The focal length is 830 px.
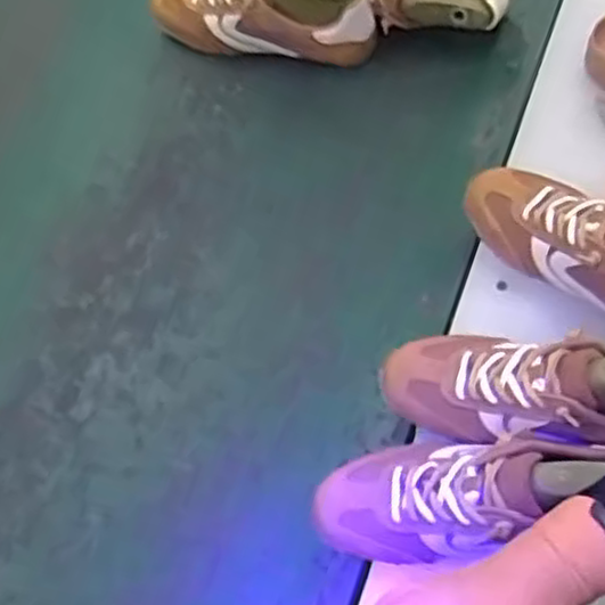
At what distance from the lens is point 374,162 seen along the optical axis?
2.654 ft

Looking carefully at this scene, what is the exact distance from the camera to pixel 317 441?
694 mm

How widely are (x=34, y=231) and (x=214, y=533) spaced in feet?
1.224

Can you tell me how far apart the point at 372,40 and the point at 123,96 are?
28.0cm

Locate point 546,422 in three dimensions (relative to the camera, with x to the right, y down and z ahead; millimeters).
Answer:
(167, 82, 543)

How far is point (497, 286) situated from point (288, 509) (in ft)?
0.822

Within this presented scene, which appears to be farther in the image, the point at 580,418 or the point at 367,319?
the point at 367,319

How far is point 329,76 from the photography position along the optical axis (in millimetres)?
885

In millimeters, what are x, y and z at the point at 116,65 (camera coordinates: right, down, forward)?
(-196, -259, 988)

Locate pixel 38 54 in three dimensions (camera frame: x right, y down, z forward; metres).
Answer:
(-0.297, -0.286, 1.060)

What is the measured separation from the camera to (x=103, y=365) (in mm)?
775

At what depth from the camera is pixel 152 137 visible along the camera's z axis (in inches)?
35.74

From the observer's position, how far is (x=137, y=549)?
688mm

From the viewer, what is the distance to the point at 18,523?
2.351ft

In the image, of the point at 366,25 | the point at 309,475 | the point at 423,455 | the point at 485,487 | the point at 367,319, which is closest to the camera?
the point at 485,487

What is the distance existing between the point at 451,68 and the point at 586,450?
0.465 meters

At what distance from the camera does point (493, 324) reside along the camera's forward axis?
0.685 m

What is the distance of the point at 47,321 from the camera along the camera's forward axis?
0.807 metres

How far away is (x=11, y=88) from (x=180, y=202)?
29.4 cm

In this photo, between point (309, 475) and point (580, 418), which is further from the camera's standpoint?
point (309, 475)

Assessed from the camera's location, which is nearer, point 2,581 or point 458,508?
point 458,508

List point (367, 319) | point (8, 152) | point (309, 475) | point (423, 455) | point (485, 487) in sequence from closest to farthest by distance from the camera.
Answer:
point (485, 487)
point (423, 455)
point (309, 475)
point (367, 319)
point (8, 152)

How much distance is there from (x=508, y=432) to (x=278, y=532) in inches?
8.38
